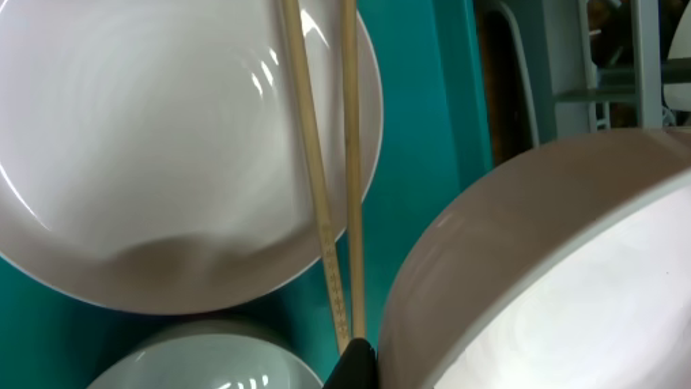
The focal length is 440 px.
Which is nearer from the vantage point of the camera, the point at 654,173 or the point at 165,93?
the point at 654,173

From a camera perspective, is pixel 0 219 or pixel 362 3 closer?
pixel 0 219

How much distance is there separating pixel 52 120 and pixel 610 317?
0.740 ft

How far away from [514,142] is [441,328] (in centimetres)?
22.3

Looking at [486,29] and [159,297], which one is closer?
[159,297]

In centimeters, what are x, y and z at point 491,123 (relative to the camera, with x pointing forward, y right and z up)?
(25.5, 8.6, 4.2)

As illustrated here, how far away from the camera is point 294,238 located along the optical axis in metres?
0.228

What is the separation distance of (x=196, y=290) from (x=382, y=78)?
143mm

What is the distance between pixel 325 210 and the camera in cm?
21.2

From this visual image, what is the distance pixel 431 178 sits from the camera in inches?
9.94

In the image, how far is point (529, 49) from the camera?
0.211m

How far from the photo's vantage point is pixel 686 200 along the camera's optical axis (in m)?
0.096

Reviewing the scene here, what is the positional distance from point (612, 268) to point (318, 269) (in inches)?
6.49

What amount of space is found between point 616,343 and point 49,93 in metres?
0.233

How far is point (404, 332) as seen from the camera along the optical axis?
73 millimetres

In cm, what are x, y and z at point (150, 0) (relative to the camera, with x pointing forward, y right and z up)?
(20.1, -8.5, 8.5)

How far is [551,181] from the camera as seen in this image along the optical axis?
7.0cm

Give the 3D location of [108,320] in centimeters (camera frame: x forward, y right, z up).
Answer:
(22.8, -11.8, -6.3)

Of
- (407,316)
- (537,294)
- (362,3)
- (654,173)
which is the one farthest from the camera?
(362,3)

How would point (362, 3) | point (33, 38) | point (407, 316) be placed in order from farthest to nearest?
point (362, 3), point (33, 38), point (407, 316)

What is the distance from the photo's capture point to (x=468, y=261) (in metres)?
0.069

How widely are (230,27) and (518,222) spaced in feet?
0.598

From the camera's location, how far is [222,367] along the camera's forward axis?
0.795 feet
